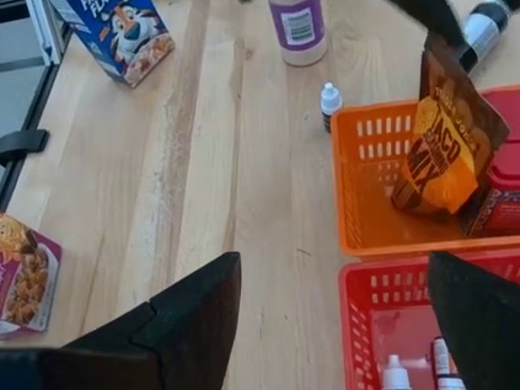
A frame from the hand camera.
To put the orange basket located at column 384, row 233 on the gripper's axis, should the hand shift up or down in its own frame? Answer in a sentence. In the end effector's frame, the vertical direction toward the orange basket located at column 384, row 233 is down.
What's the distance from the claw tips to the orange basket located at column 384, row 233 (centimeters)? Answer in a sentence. From the fingertips, the distance to the orange basket located at column 384, row 233 comes to 19.3 cm.
